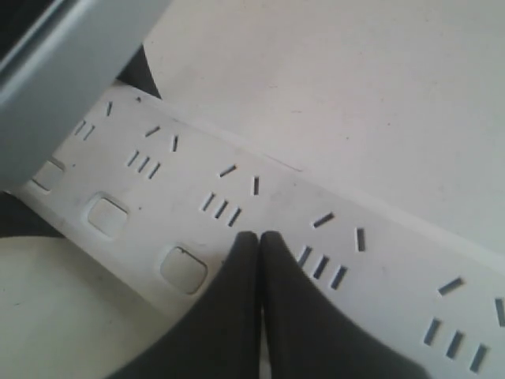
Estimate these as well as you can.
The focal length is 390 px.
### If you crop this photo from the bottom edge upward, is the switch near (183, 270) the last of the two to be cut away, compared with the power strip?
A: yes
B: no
B

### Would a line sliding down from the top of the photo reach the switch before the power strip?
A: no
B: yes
A

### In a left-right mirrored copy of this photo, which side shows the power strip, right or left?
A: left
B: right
B

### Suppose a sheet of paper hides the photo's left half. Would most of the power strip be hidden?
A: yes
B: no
A

